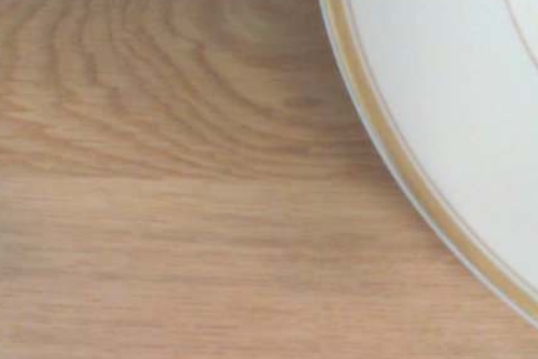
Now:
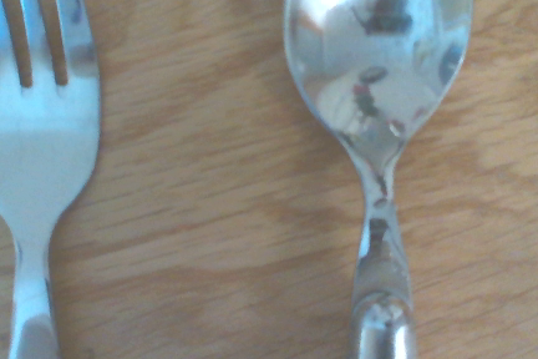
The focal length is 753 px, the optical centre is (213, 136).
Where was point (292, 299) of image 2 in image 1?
out of view
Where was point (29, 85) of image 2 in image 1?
out of view
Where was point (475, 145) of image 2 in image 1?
out of view
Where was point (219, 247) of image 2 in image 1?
out of view
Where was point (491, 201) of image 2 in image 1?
out of view
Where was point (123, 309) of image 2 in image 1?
out of view
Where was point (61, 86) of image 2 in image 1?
out of view
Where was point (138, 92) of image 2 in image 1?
out of view
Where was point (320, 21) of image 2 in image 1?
out of view
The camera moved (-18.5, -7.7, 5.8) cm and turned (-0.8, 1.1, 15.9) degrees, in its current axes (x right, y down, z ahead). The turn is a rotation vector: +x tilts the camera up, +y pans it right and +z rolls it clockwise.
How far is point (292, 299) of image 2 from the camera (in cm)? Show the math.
Same point in image 1: out of view, so can't triangulate
Depth ≈ 14.8 cm
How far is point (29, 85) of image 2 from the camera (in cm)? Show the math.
Same point in image 1: out of view, so can't triangulate
Depth ≈ 14.7 cm
